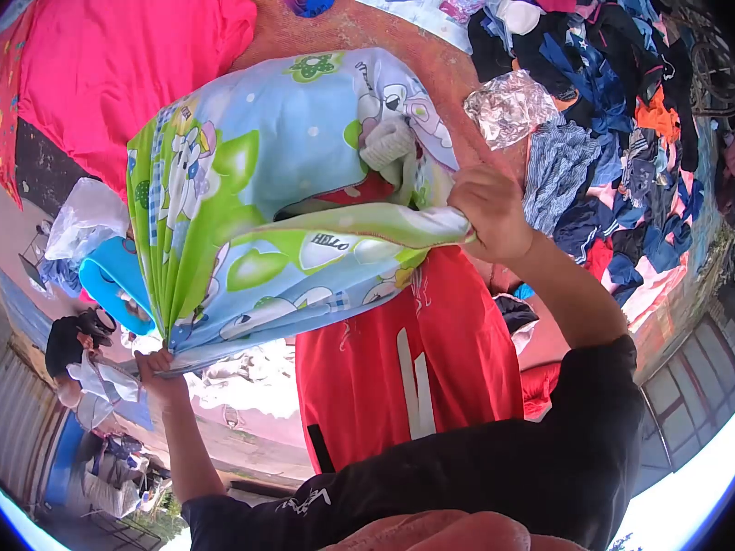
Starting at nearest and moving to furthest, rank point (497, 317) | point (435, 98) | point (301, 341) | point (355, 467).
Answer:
point (355, 467) → point (497, 317) → point (435, 98) → point (301, 341)

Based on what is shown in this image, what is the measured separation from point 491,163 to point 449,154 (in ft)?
2.005

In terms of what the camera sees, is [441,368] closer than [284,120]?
No

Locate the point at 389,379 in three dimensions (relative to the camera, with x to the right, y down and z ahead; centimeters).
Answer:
(5.2, 24.4, 63.0)

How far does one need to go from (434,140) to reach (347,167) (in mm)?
161

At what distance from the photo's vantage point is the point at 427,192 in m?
0.427

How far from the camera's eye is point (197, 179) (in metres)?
0.412

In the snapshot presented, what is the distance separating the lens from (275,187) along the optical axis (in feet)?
1.461

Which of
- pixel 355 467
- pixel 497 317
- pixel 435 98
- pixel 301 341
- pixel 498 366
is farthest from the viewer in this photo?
pixel 301 341

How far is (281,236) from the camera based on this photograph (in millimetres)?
419

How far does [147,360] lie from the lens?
0.369 metres

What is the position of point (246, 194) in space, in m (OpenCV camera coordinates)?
(-0.187, -0.123, 0.394)

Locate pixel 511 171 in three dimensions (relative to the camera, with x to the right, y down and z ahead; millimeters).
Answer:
(508, -357, 846)

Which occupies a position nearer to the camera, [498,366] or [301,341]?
[498,366]

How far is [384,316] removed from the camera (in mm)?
803

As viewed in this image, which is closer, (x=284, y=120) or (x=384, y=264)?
(x=284, y=120)

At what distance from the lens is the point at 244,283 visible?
0.443 m

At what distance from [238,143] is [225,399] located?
1346 millimetres

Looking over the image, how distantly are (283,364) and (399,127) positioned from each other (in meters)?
1.306

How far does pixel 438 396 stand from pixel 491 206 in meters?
0.426

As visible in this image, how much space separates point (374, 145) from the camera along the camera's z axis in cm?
40.0

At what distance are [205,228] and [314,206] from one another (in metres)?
0.207

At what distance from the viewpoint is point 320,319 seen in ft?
1.933
